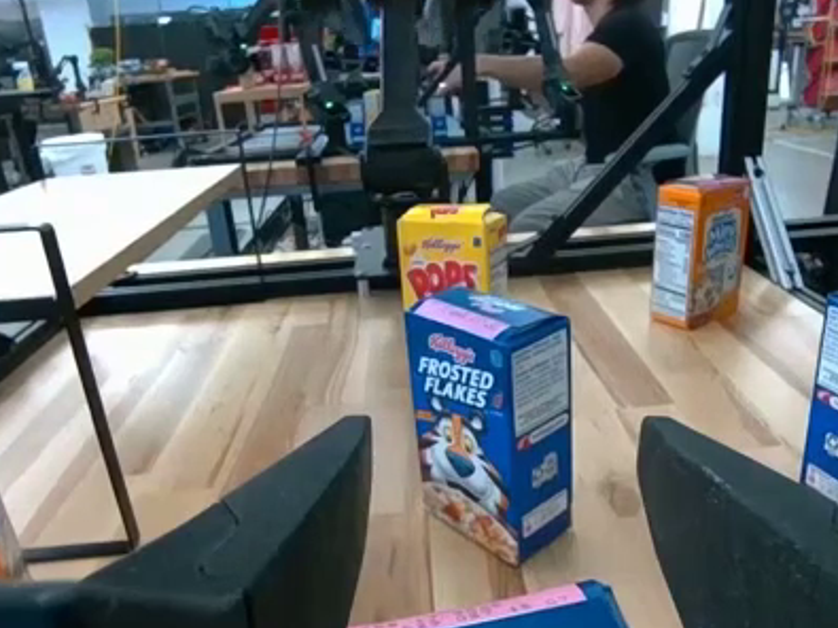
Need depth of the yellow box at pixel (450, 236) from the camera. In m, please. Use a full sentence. The depth of the yellow box at pixel (450, 236) is 0.46 meters.
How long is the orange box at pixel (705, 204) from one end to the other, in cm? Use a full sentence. Judging from the image, the orange box at pixel (705, 204) is about 13 centimeters long.
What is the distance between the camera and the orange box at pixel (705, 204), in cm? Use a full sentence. The orange box at pixel (705, 204) sits 55 centimeters from the camera.
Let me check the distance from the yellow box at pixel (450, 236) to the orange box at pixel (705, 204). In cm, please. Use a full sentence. The segment joining the yellow box at pixel (450, 236) and the orange box at pixel (705, 204) has a length of 23 centimeters.
